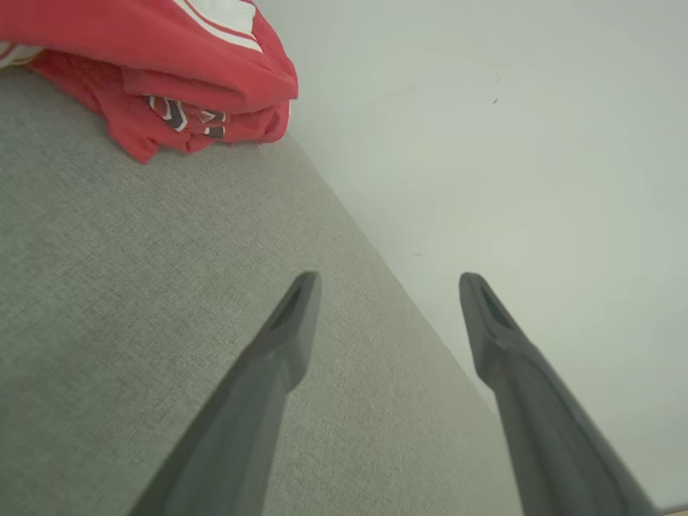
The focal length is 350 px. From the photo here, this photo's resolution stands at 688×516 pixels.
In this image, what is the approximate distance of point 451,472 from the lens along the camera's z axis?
0.354 metres

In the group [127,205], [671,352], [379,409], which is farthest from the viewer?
[671,352]

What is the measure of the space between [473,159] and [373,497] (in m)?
0.519

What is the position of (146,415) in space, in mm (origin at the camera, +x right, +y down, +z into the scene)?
(-89, 71, 160)

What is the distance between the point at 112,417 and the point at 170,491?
12.5 cm

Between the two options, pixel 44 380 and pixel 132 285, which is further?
pixel 132 285

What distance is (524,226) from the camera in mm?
623

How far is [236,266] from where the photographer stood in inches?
9.45

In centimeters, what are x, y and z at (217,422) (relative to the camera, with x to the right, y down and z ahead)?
(-2.3, 3.0, 6.4)

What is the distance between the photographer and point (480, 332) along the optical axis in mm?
87

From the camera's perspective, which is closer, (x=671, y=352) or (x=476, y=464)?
(x=476, y=464)

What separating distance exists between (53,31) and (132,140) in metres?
0.064

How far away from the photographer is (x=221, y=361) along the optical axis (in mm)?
200

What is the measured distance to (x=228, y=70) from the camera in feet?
0.619

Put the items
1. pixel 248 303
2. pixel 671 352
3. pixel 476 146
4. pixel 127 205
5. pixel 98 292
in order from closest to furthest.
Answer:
pixel 98 292, pixel 127 205, pixel 248 303, pixel 476 146, pixel 671 352

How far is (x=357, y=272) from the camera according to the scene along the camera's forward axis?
388 mm

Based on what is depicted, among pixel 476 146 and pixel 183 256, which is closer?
pixel 183 256

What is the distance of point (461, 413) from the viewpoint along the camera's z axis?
0.454 metres

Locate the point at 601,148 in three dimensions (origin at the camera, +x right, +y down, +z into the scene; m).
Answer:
(0.427, -0.183, 0.541)

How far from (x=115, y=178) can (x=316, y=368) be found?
17.1 cm

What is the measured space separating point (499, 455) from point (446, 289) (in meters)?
0.318

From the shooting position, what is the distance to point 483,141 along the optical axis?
0.565m

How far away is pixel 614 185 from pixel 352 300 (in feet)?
1.771
